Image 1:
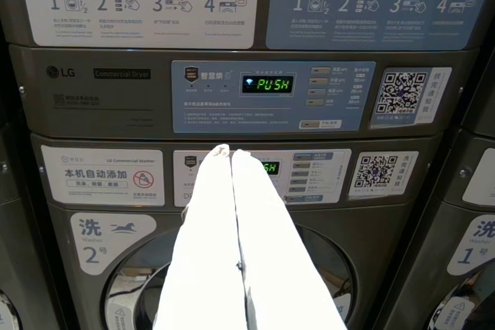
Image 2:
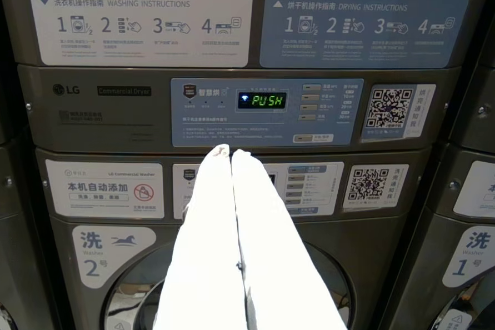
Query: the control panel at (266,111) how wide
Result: 10.2 cm
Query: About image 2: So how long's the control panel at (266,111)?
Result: 27.8 cm
